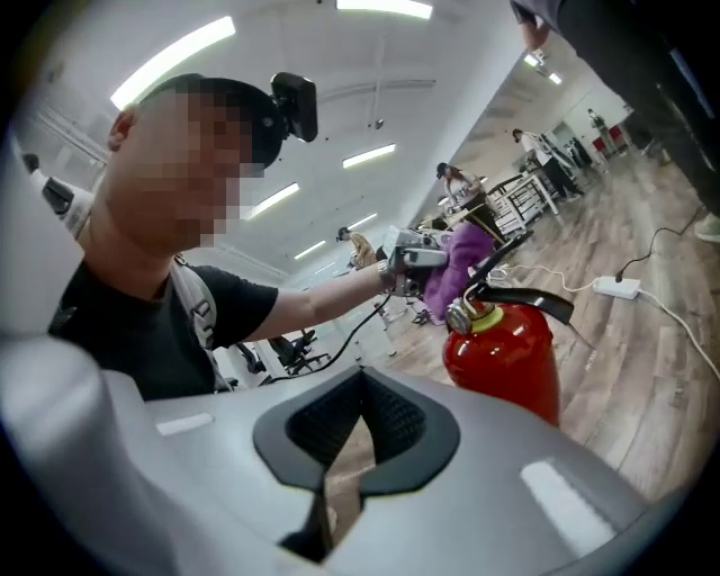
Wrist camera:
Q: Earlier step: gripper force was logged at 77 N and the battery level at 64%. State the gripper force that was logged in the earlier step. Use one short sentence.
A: The logged gripper force was 77 N.
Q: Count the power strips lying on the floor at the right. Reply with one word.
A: One
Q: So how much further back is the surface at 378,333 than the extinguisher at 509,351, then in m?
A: 1.17 metres
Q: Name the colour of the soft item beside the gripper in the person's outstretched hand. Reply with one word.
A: Purple
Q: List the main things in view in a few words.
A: People, fire extinguisher, purple soft item, power strip, cables, ceiling lights
